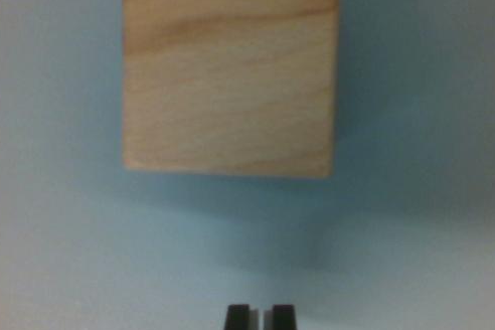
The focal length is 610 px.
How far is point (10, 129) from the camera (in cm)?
17.1
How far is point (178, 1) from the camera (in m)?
0.126
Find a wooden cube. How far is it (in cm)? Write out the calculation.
Location: (231, 68)
Endpoints: (123, 64), (334, 71)
Apparent size = sqrt((334 - 123)^2 + (71 - 64)^2) = 211 px
True size ≈ 4.4 cm
Depth = focal length * true size / apparent size = 610 * 4.4 / 211 = 12.7 cm
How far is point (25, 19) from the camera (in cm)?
16.9
